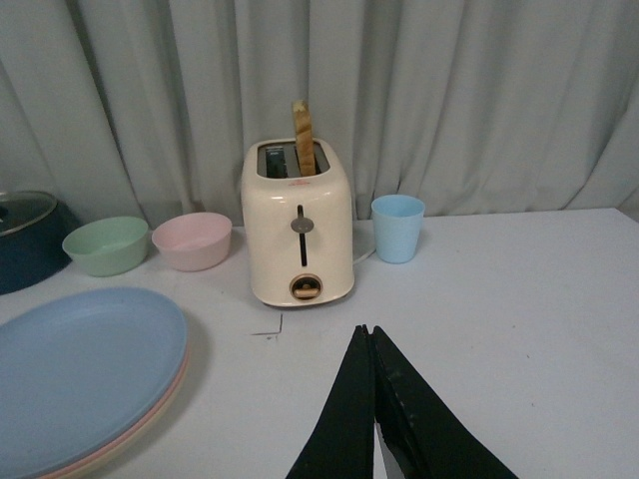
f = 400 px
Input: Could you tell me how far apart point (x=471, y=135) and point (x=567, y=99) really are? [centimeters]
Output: 14.6 cm
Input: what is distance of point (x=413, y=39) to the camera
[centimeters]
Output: 52.2 cm
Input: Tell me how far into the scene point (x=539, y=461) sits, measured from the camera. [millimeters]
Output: 333 mm
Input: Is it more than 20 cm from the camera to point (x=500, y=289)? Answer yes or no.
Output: Yes
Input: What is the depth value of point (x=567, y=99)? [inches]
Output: 23.3 in
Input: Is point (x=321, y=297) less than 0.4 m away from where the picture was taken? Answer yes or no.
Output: No
